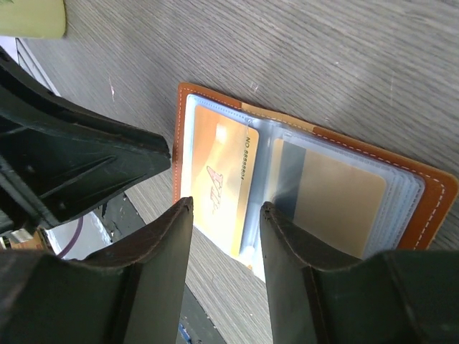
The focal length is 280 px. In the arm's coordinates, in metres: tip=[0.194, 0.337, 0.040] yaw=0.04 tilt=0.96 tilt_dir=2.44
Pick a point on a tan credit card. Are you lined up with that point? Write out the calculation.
Tan credit card: at (225, 143)
Spot straight below the gripper: (245, 198)
Error right in the image ≈ -0.015 m
Error up in the image ≈ 0.030 m
Image right, in the arm's axes = (cos(yaw), sin(yaw)) = (cos(0.04), sin(0.04)) = (0.999, 0.040)
Image up, in the arm's axes = (-sin(yaw), cos(yaw)) = (-0.040, 0.999)
Move = error right × image right + error up × image up = -0.015 × (0.999, 0.040) + 0.030 × (-0.040, 0.999) = (-0.016, 0.029) m
New position = tip + move = (0.194, 0.337) + (-0.016, 0.029) = (0.178, 0.366) m
Distance to move = √((-0.016)² + 0.029²) = 0.033 m
Lined up (within 0.02 m)? 0.033 ≥ 0.02, so no
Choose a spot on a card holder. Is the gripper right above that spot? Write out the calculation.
Card holder: at (338, 184)
Spot straight below the gripper: (245, 198)
Error right in the image ≈ 0.051 m
Error up in the image ≈ 0.021 m
Image right, in the arm's axes = (cos(yaw), sin(yaw)) = (cos(0.04), sin(0.04)) = (0.999, 0.040)
Image up, in the arm's axes = (-sin(yaw), cos(yaw)) = (-0.040, 0.999)
Move = error right × image right + error up × image up = 0.051 × (0.999, 0.040) + 0.021 × (-0.040, 0.999) = (0.050, 0.023) m
New position = tip + move = (0.194, 0.337) + (0.050, 0.023) = (0.244, 0.360) m
Distance to move = √(0.050² + 0.023²) = 0.055 m
Lined up (within 0.02 m)? 0.055 ≥ 0.02, so no
